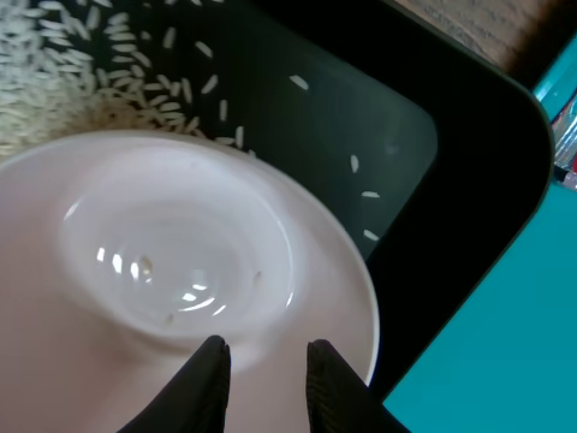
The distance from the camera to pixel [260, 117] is 0.13 meters.
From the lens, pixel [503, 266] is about 0.15 meters away.
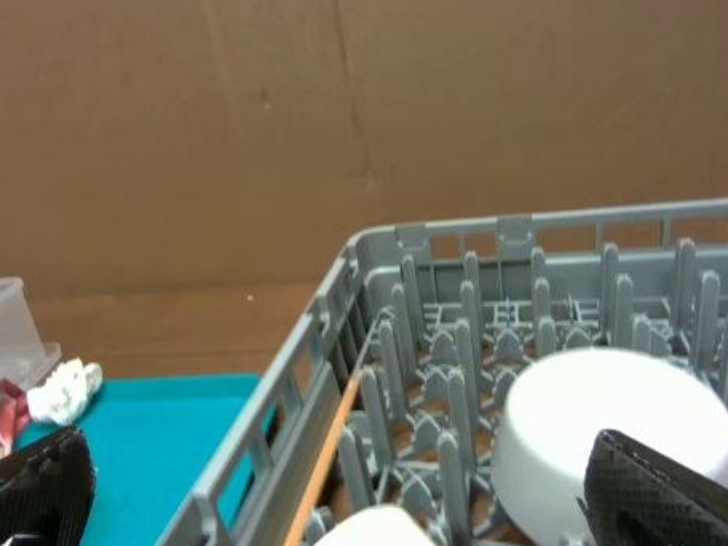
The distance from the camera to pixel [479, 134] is 0.56 meters.
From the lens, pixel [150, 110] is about 0.62 meters away.
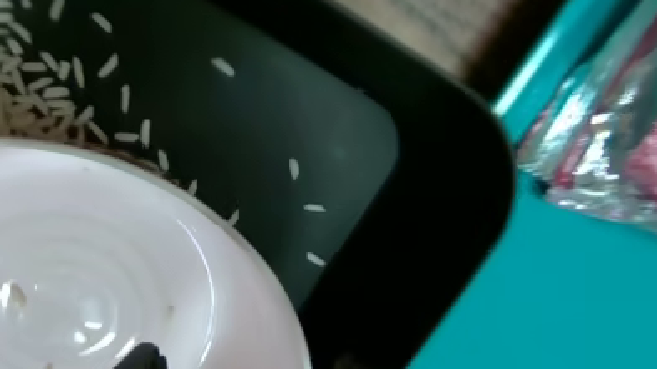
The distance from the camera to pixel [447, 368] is 0.18 meters.
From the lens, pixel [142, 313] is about 0.14 meters away.
